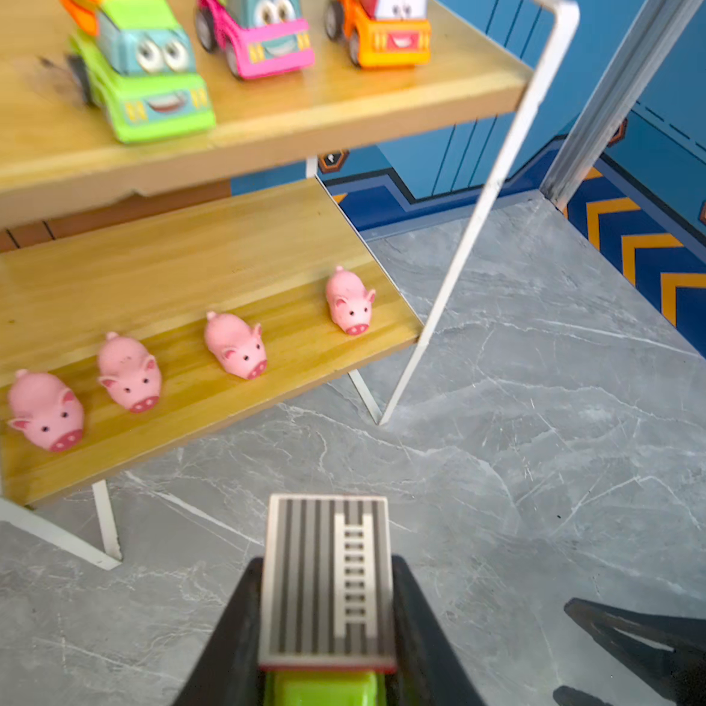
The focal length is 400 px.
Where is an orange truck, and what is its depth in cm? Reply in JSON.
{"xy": [379, 23], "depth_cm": 15.1}
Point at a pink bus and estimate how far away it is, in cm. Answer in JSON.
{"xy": [255, 26], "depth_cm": 13.4}
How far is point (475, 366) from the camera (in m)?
0.505
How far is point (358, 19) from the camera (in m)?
0.153
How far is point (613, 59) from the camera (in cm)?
58.7
